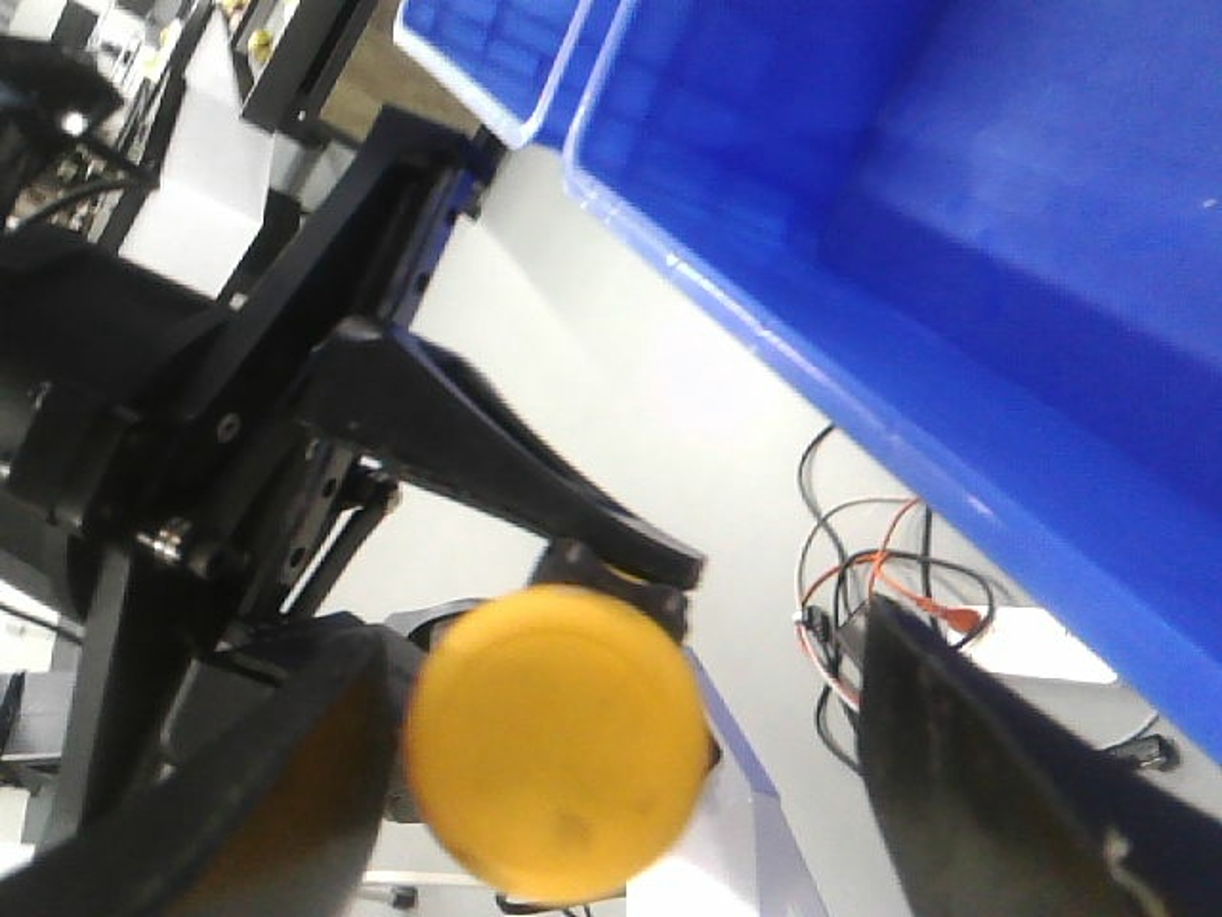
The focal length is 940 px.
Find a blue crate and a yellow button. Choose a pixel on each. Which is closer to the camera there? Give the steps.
Blue crate: at (948, 209), depth ≈ 46.8 cm
Yellow button: at (558, 736), depth ≈ 11.2 cm
Depths: 11.2 < 46.8
Closer to the camera: yellow button
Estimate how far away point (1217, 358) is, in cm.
34.8
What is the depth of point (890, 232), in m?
0.495
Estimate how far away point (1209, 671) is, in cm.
17.6
